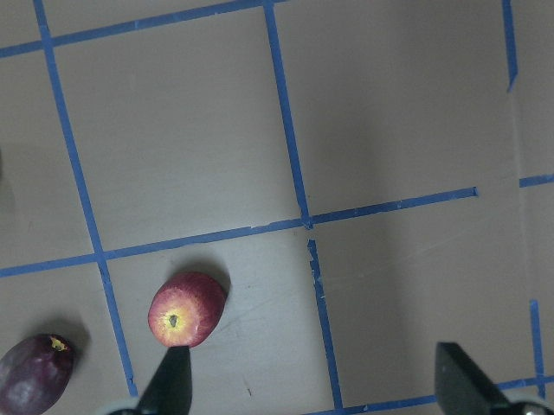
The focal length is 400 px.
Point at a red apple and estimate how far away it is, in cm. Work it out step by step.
Location: (187, 306)
Edges: (157, 338), (215, 280)
Size in pixels = √((215 - 157)² + (338 - 280)²) = 82 px
True size ≈ 8.2 cm
Distance = focal length × true size / size in pixels = 400 × 8.2 / 82 = 40.0 cm
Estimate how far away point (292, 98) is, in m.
0.428
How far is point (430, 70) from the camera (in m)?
0.420
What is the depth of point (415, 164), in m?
0.435
